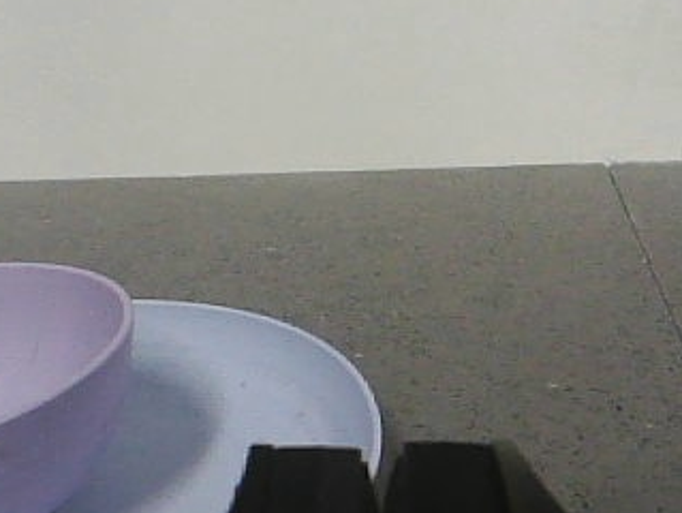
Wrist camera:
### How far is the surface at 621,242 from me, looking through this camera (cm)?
52 cm

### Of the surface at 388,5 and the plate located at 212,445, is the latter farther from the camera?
no

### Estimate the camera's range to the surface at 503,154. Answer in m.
0.65 m

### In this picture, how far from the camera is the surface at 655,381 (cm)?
38 cm

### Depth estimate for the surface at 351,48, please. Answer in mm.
643 mm

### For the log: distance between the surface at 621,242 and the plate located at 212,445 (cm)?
26 cm

